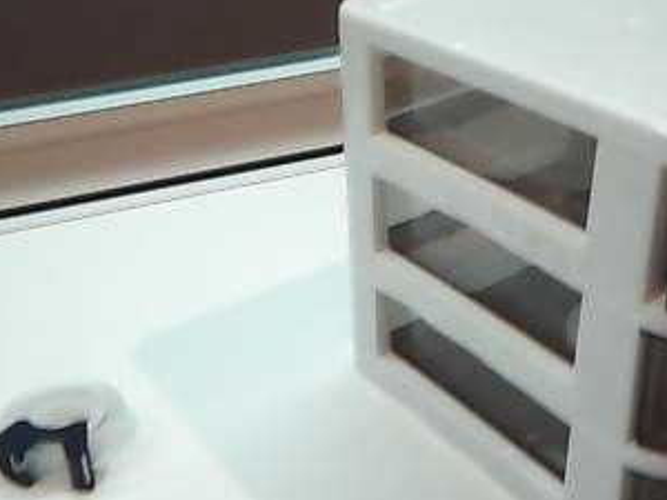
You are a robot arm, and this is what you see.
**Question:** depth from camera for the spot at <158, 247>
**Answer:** Approx. 52.1 cm

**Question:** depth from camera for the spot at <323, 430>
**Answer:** Approx. 39.1 cm

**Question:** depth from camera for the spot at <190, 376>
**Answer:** Approx. 42.4 cm

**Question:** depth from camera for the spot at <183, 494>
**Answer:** Approx. 36.3 cm

